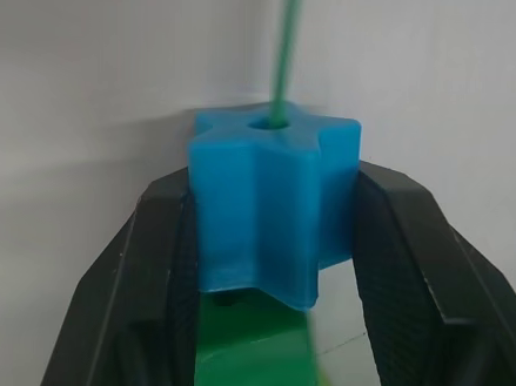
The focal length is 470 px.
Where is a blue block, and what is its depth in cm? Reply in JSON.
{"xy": [272, 189], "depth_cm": 8.0}
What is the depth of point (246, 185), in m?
0.082
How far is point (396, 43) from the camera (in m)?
0.104
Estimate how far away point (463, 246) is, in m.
0.066
